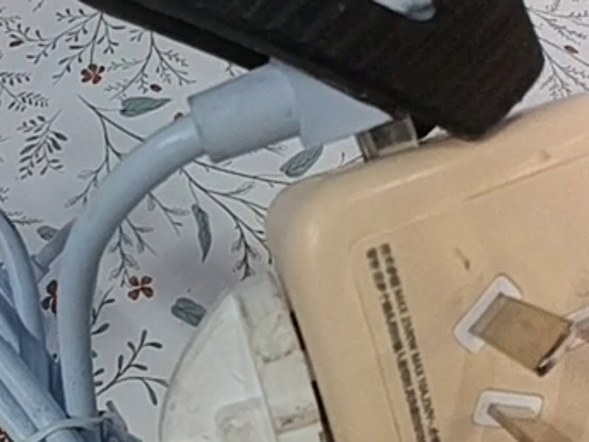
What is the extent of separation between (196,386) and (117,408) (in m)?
0.21

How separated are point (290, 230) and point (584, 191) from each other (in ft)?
0.13

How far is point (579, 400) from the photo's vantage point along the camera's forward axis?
0.07 meters

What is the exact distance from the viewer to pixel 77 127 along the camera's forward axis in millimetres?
349

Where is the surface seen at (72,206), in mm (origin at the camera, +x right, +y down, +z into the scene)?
(-128, -8, 321)

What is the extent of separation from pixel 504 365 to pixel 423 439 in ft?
0.05

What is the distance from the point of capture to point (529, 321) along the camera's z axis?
0.07 metres

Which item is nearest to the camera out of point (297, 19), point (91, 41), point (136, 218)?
point (297, 19)

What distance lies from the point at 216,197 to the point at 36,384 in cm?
21.4

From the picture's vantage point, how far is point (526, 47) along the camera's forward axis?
0.07m

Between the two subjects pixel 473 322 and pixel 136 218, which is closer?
pixel 473 322

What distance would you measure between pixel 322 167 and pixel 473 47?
270 millimetres

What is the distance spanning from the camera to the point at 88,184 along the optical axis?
1.077 feet

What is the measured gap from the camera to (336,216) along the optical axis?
0.233 feet

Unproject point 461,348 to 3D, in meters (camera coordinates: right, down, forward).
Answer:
(0.022, 0.016, 0.073)

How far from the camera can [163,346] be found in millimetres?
282

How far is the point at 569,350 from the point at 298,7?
5.6 centimetres

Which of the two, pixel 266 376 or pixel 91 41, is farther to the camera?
pixel 91 41

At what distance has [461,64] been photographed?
0.219ft

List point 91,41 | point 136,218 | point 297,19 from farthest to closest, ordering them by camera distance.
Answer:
point 91,41 > point 136,218 > point 297,19

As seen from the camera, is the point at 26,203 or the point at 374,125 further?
the point at 26,203

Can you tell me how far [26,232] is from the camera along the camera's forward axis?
311 mm

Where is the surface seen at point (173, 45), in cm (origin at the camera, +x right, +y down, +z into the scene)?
(-8.2, -12.1, 38.5)
